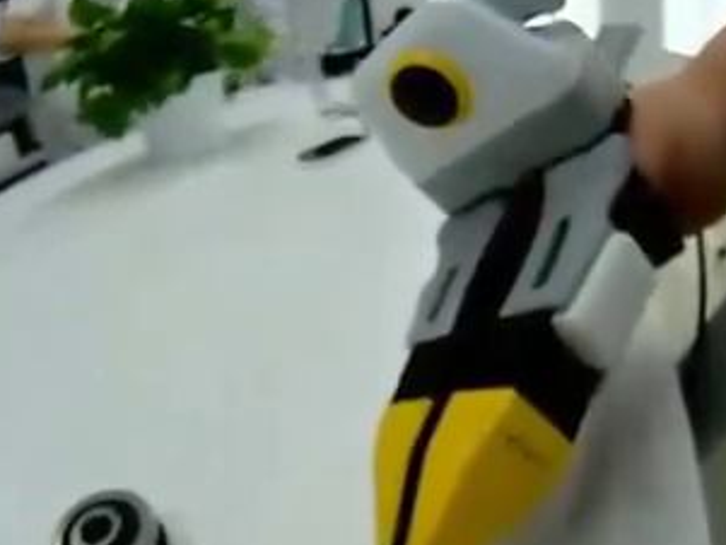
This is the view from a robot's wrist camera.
Find the depth of the point at (x=592, y=408). No need to be exact. 0.20 m
How much more remote from the camera is the point at (x=239, y=300) than the point at (x=437, y=167)? No need to be exact. 0.14 m
The point at (x=153, y=264) nearer to the lens than the point at (x=563, y=34)? (yes/no) No
The point at (x=165, y=186) to the point at (x=625, y=124), how far? No need to be exact. 0.58 m
Is the point at (x=165, y=186) in excess of 1 m from the lens? (yes/no) No
The point at (x=625, y=124) — depth? No need to be exact. 0.15 m
